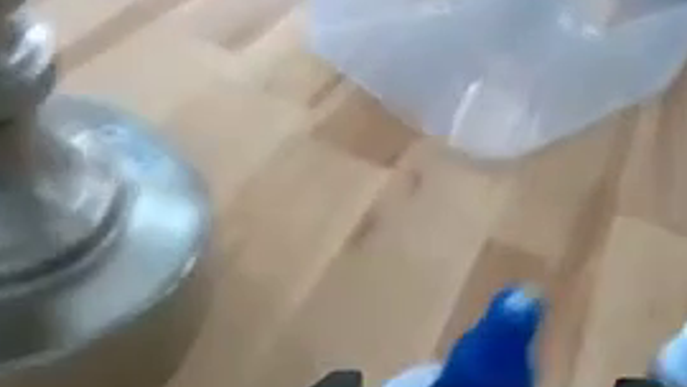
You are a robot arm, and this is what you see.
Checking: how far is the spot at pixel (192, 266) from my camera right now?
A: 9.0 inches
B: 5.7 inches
A
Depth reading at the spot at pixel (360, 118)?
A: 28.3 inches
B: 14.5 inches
B
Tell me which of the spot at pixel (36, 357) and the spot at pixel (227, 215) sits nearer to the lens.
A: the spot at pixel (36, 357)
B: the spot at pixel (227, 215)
A
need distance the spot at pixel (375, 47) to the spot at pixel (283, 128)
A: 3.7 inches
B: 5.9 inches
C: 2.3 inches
C
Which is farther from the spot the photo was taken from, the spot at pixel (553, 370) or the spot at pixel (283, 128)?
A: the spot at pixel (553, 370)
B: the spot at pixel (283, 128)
B
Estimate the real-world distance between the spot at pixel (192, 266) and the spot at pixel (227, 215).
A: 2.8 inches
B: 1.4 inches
A
